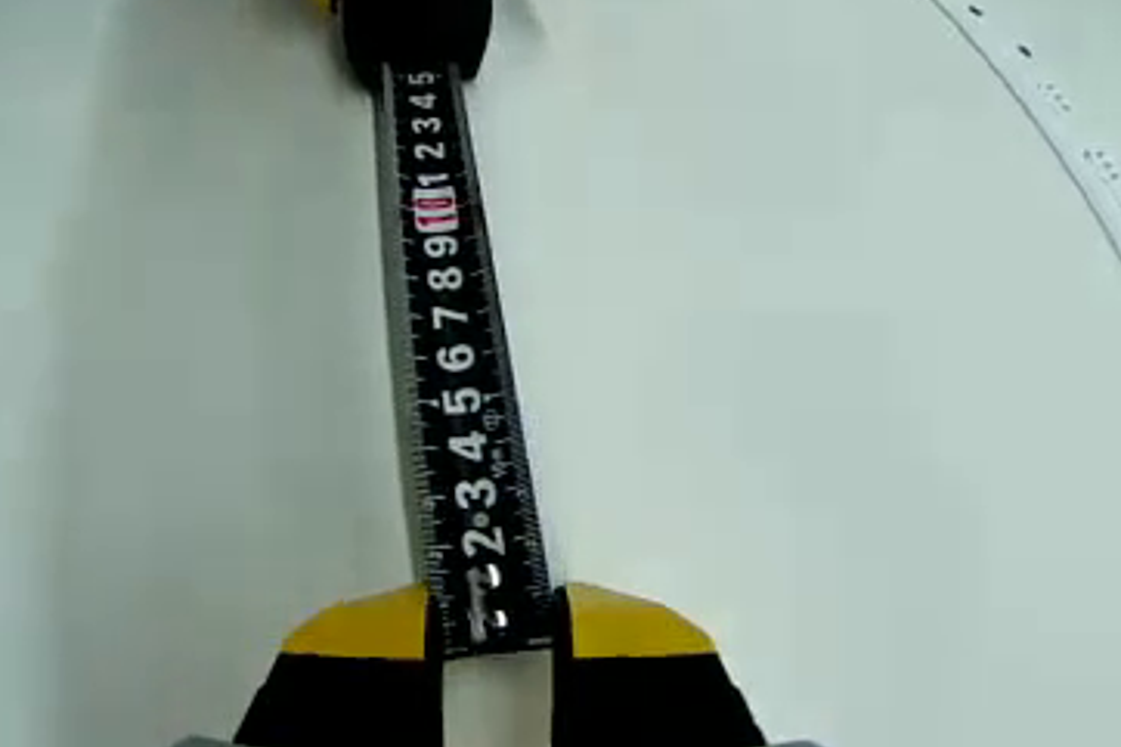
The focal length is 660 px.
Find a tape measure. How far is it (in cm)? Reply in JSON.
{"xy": [481, 547], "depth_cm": 12.0}
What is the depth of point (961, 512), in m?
0.133
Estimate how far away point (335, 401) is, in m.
0.146
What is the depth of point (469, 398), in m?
0.137
